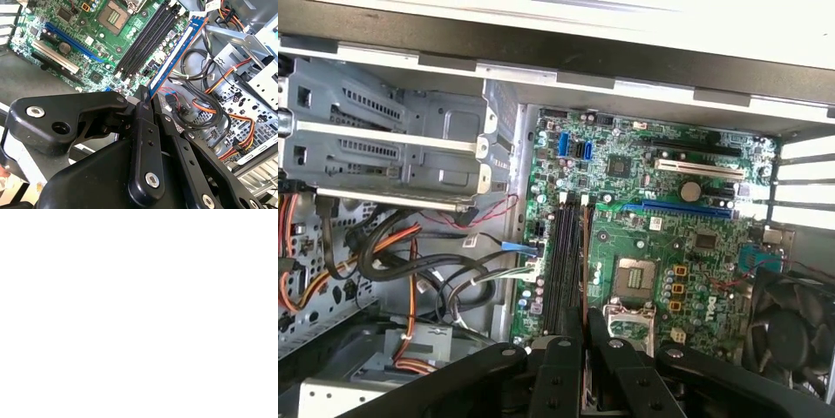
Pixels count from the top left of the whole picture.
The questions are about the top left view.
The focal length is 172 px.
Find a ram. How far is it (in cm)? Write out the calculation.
Location: (179, 52)
Endpoints: (148, 90), (201, 16)
Apparent span = sqrt((201 - 148)**2 + (90 - 16)**2) = 91 px
Actual span ~ 7.3 cm
Depth = focal length * actual span / apparent span = 172 * 7.3 / 91 = 13.8 cm
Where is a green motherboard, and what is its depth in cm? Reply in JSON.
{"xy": [74, 26], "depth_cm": 29.9}
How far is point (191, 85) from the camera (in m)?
0.320
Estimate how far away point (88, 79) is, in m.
0.345
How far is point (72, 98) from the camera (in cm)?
8.9
